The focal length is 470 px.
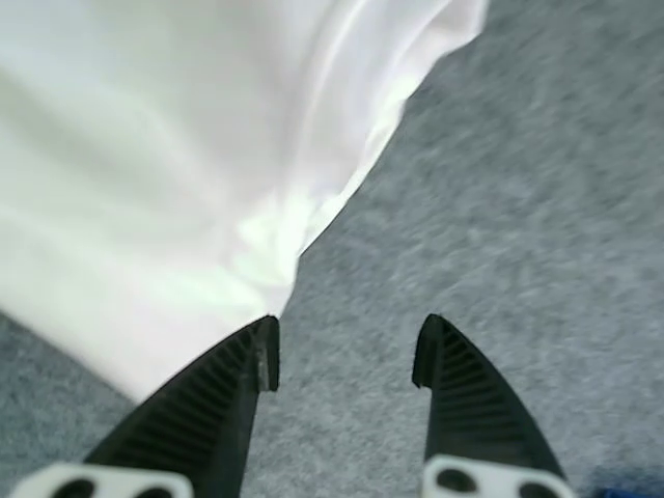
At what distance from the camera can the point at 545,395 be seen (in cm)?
20.6

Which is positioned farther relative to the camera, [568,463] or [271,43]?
[568,463]

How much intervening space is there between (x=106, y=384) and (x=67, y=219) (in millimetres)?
69

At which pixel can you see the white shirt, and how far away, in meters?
[157, 156], 0.170 meters

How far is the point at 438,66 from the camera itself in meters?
0.170

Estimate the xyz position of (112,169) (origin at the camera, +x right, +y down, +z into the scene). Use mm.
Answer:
(-76, -27, 171)

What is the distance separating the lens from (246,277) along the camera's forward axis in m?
0.185

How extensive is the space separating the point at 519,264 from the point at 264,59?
0.125m

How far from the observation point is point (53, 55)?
0.522ft

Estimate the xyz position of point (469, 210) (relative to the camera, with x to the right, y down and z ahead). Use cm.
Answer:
(5.6, -1.3, 18.4)

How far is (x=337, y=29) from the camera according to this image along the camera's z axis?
0.537 ft

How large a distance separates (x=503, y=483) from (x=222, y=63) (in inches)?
5.84

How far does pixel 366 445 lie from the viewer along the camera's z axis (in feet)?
0.682

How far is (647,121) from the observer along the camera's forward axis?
179mm

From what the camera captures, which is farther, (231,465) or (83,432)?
(83,432)

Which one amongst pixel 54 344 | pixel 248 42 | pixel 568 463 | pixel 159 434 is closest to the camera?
pixel 159 434

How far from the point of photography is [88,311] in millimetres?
185

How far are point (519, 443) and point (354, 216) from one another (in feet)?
0.364
